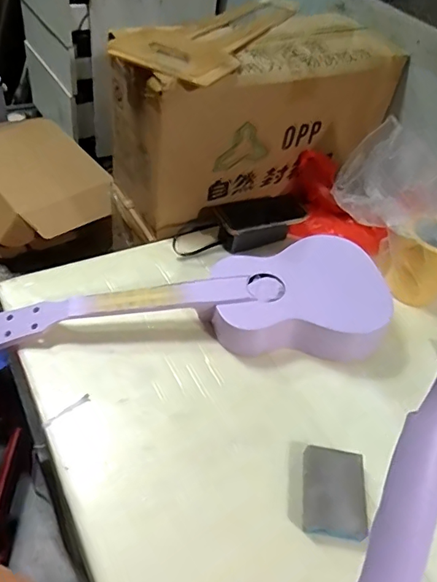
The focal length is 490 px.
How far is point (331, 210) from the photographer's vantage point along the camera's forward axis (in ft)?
3.154

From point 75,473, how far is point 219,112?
556mm

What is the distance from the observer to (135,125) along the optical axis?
0.839 metres

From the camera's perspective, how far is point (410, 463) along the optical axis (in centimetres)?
23.2

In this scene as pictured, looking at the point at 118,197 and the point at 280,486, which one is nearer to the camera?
the point at 280,486

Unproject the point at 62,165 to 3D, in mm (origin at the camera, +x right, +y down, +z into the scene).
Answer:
(-383, -309, 1198)

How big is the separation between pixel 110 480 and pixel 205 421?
0.137m

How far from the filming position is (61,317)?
0.692m

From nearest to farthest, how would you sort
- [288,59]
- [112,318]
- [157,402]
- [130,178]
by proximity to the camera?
1. [157,402]
2. [112,318]
3. [288,59]
4. [130,178]

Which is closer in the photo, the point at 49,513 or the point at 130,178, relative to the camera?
the point at 130,178

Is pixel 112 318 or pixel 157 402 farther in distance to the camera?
pixel 112 318

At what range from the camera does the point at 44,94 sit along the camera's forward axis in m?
1.697

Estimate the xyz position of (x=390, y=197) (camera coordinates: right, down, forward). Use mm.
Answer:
(282, -153, 802)

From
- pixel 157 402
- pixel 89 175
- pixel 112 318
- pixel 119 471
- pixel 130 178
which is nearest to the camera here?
pixel 119 471

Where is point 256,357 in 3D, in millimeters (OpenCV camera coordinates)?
(57, 99, 729)

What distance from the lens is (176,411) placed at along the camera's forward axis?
0.651 m

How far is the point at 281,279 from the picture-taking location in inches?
29.54

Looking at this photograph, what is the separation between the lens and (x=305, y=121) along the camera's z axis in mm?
876

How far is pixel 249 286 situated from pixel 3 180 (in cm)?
78.9

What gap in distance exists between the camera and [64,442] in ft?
1.992

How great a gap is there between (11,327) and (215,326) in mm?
292

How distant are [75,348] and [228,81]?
1.491 feet

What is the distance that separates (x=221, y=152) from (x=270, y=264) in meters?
0.218
